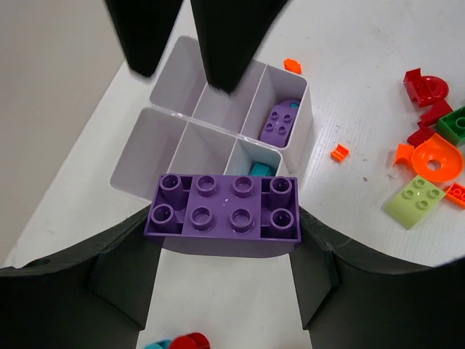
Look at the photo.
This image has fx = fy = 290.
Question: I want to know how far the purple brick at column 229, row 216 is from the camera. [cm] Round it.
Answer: 11 centimeters

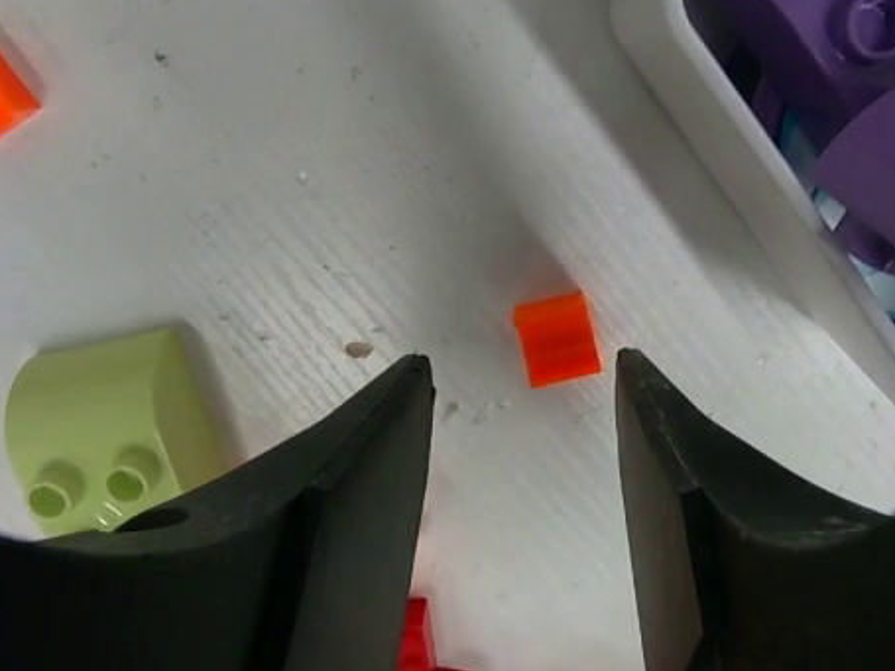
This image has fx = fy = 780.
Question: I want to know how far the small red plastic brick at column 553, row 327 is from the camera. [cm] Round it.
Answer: 17 centimeters

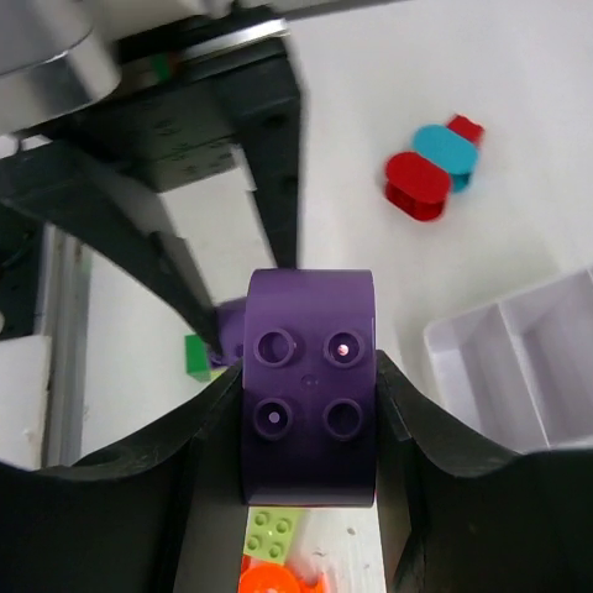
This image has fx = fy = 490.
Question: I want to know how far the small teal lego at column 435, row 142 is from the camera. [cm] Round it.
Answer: 43 centimeters

